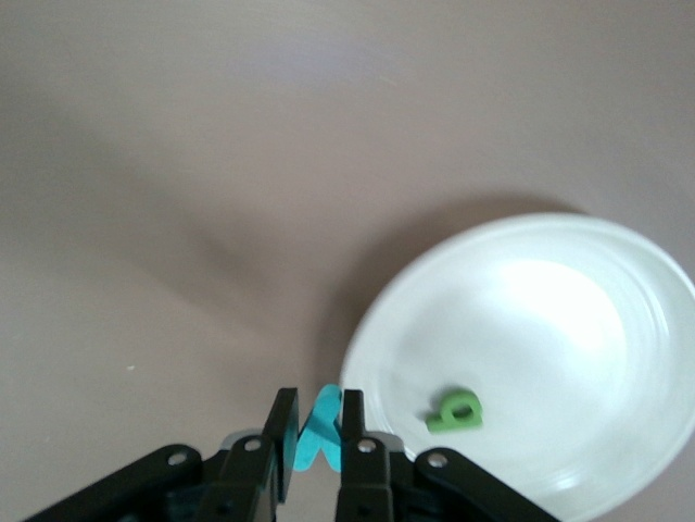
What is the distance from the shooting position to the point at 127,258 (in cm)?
21.5

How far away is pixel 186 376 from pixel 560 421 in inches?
8.80

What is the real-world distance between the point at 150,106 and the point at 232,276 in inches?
3.55

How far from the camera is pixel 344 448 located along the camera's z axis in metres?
0.119

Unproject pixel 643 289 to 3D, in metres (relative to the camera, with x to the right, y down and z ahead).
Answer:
(0.154, 0.014, 0.218)

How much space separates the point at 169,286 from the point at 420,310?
0.436 ft

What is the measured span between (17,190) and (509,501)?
24.3 centimetres

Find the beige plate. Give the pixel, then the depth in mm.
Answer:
(609, 325), 232 mm

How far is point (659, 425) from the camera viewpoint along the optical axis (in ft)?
0.783

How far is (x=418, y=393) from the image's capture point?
242mm

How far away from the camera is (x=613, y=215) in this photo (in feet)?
0.718

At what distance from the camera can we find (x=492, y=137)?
20.4cm

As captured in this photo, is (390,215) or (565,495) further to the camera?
(565,495)

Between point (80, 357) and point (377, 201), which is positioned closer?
point (377, 201)

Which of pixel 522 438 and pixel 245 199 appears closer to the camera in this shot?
pixel 245 199

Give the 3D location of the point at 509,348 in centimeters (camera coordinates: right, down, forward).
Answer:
(9.0, 4.8, 23.6)

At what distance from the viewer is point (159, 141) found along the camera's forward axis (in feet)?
0.651

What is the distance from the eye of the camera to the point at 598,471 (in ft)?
0.826
